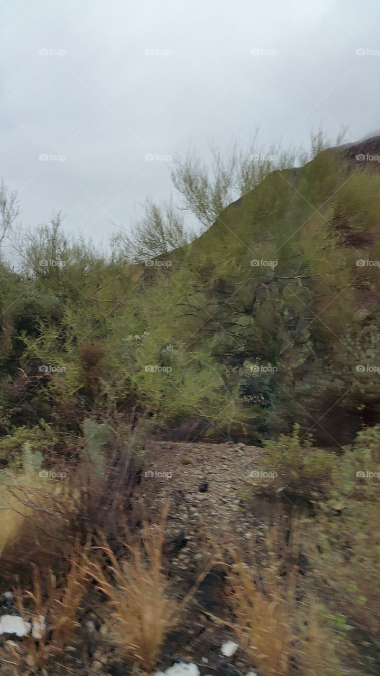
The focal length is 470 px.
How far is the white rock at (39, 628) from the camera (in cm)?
278.9
